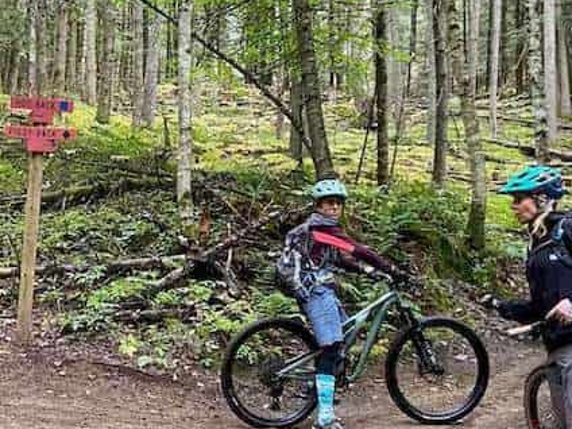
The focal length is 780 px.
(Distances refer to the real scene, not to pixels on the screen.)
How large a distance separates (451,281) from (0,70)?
21.7 metres

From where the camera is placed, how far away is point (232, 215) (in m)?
11.4

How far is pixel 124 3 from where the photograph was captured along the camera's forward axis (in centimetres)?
2054

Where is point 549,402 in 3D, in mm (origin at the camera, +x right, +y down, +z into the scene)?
(2029, 1493, 6673)

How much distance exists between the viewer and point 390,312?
7416mm

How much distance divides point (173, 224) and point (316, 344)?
4621mm

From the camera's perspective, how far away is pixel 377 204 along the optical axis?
12.9 metres

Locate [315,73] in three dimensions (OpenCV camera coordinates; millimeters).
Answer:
(367, -2018, 11573)

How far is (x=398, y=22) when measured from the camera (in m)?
32.3

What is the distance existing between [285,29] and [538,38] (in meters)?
10.3

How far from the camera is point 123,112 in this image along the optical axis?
27.8 meters

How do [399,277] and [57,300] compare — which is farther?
[57,300]

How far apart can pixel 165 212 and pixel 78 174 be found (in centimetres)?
335

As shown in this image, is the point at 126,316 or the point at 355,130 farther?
the point at 355,130

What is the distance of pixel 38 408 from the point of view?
20.9 feet

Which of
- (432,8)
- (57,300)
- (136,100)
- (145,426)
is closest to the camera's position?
(145,426)

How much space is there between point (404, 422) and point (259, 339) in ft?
5.11

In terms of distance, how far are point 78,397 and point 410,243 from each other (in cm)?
618

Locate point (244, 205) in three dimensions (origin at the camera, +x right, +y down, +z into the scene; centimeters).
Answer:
(-64, -13, 1171)

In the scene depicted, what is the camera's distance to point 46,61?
2919 centimetres

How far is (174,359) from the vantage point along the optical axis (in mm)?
7980

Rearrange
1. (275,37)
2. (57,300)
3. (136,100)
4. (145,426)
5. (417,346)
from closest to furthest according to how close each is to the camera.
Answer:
(145,426) < (417,346) < (57,300) < (275,37) < (136,100)
